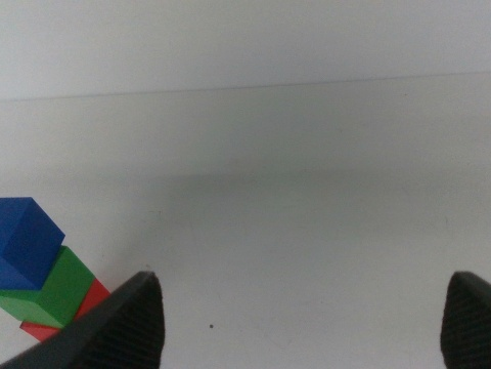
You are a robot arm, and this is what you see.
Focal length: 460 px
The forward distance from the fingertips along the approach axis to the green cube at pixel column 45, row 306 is 0.199 m.
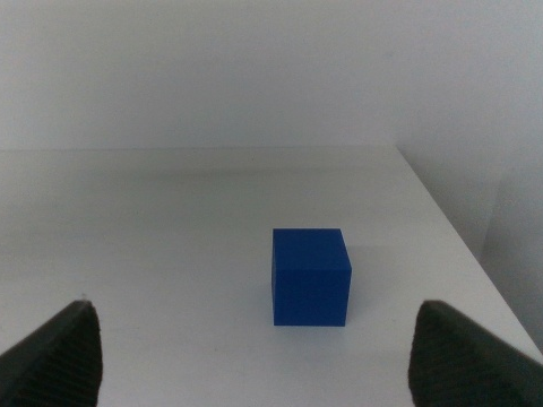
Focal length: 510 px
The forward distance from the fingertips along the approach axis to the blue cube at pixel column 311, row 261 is 0.201 m.
